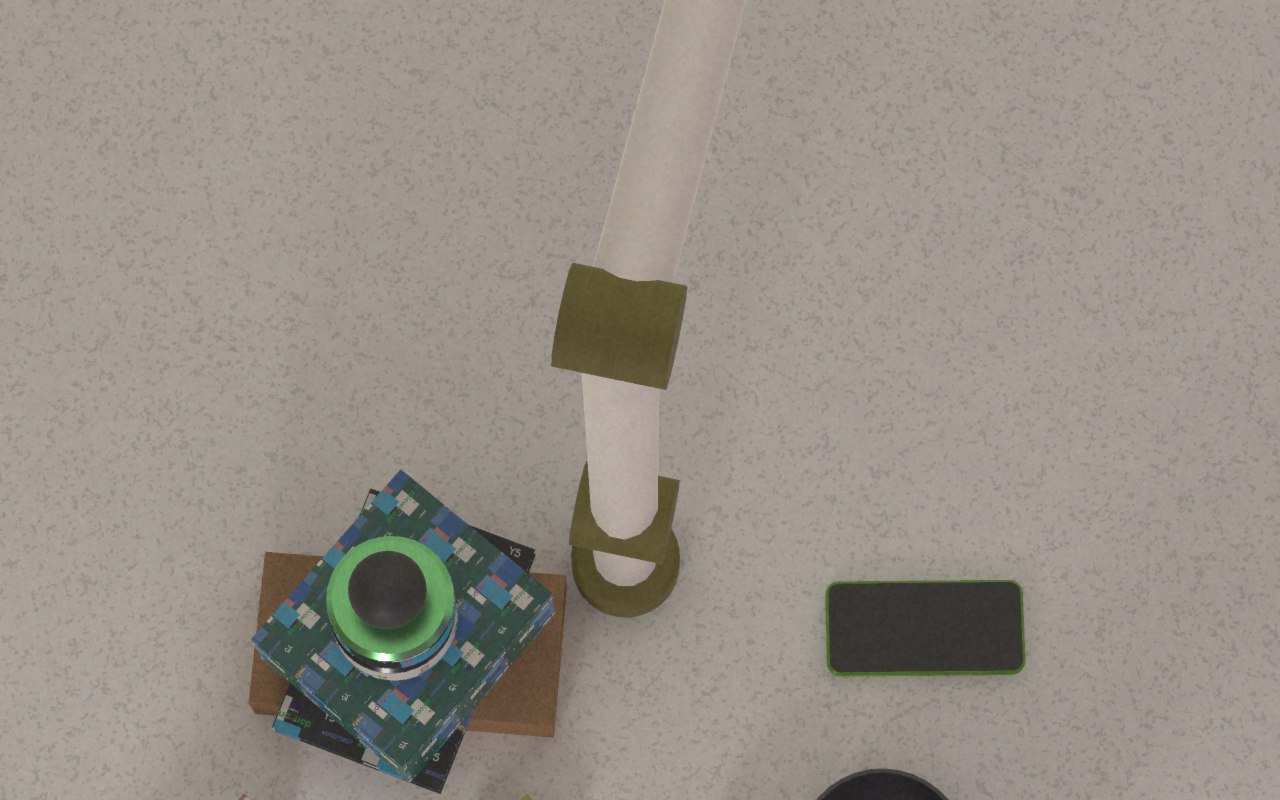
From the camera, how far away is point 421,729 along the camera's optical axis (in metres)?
2.363

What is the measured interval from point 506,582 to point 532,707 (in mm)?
115

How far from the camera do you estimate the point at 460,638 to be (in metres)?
2.379

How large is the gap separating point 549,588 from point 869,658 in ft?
0.776

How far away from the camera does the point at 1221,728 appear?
2.500m

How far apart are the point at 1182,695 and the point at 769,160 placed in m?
0.501

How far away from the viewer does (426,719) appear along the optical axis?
7.758ft

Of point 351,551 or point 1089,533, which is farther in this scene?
point 1089,533

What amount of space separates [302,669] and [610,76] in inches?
21.29

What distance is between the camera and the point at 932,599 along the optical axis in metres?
2.517

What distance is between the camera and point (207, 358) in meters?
2.573

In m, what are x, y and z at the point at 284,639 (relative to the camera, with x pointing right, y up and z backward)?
(-0.243, -0.163, -2.379)

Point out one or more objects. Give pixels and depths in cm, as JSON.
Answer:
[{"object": "box", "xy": [459, 678], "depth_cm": 237.2}, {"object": "ball", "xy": [387, 589], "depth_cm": 226.4}]

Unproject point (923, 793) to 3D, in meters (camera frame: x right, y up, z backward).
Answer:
(0.200, -0.278, -2.463)

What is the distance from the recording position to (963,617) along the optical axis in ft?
8.246

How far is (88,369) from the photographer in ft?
8.436

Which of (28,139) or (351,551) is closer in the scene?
(351,551)
